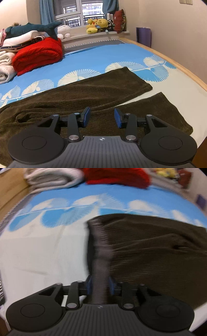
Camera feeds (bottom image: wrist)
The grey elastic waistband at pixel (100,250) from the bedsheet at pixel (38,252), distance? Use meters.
Around 0.216 m.
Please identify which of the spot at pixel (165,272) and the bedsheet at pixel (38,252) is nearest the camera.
That would be the spot at pixel (165,272).
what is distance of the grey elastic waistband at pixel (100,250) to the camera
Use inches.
About 10.2 in.
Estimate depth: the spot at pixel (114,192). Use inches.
About 22.4 in.
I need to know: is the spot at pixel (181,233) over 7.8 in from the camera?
Yes.
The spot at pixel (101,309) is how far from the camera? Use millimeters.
That's 58 mm.
